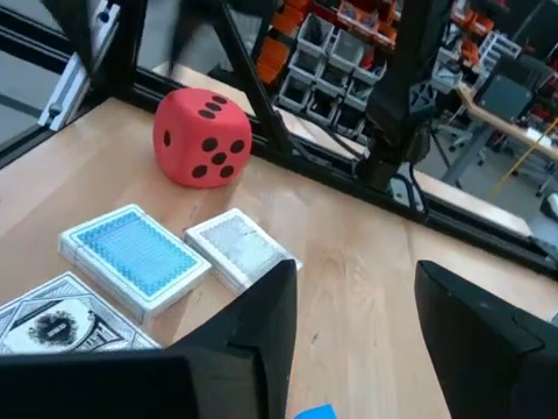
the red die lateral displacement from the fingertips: 12.8cm to the left.
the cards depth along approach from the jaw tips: 16.1cm.
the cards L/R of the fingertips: Left.
